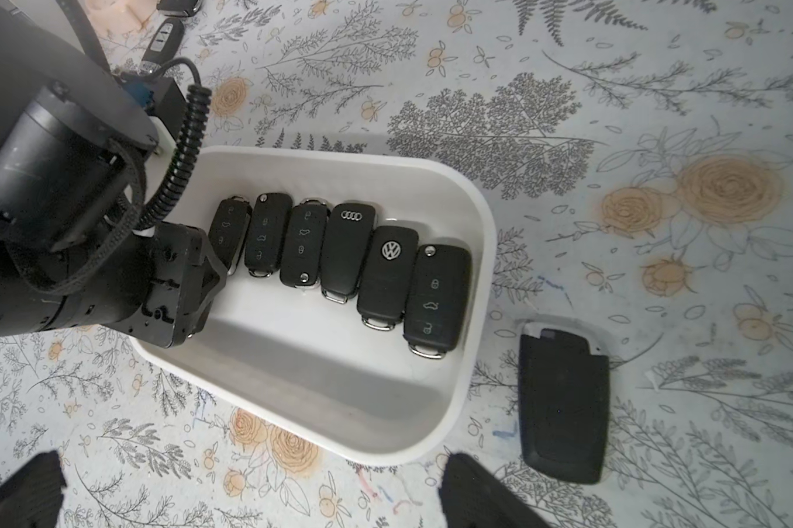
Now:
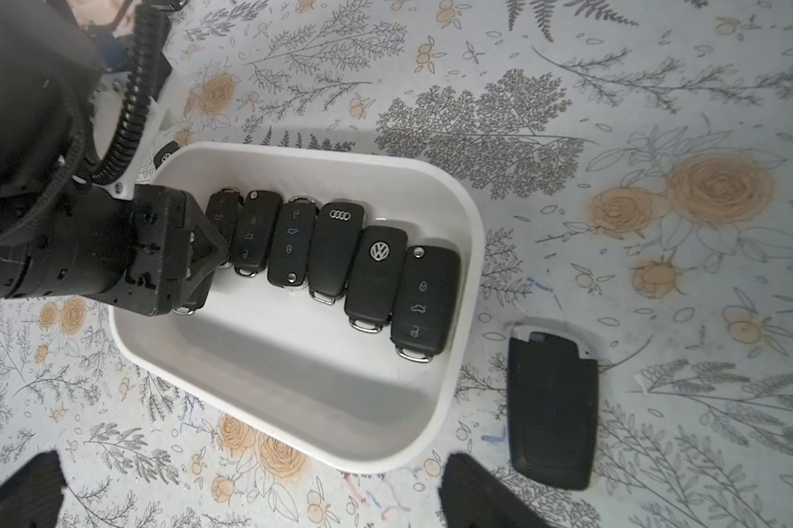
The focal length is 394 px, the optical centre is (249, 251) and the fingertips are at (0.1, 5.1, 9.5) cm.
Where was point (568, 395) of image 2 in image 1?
[578, 390]
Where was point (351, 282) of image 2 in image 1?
[363, 282]
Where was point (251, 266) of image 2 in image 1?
[266, 267]
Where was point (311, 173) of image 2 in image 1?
[322, 175]
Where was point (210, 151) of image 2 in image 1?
[222, 154]
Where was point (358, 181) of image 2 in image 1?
[369, 182]
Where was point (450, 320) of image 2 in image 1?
[462, 318]
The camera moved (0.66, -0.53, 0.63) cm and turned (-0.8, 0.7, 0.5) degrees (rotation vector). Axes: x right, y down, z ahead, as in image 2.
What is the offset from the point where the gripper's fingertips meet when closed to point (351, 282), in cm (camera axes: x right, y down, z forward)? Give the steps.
In image 1: (363, 282)
Lens distortion: small
With the camera's turn undone = (363, 282) rotated by (0.8, -0.7, -0.5) degrees = (358, 275)
Shift in x = 358 - 351 = 7 px, too small to triangulate
Depth by eye ≈ 27.0 cm
Right of the camera = (x - centre x) * depth / focal length = (351 - 249) * 27.0 / 394 = 7.0 cm
Down from the camera = (y - centre y) * depth / focal length = (282 - 251) * 27.0 / 394 = 2.1 cm
Offset = (right, down, depth) - fingertips = (7.0, 2.1, 27.0) - (0.1, 5.1, 9.5) = (6.9, -3.0, 17.5) cm
Between the fingers? no
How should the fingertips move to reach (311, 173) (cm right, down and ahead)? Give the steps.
In image 1: (322, 175)
Lens distortion: small
With the camera's turn undone = (322, 175) rotated by (0.8, -0.7, -0.5) degrees = (317, 169)
Shift in x = 317 - 311 = 6 px, too small to triangulate
Depth by eye ≈ 27.6 cm
Right of the camera ≈ 4.3 cm
Down from the camera ≈ -5.1 cm
Offset = (right, down, depth) - fingertips = (4.3, -5.1, 27.6) - (0.1, 5.1, 9.5) = (4.2, -10.2, 18.1) cm
Between the fingers? no
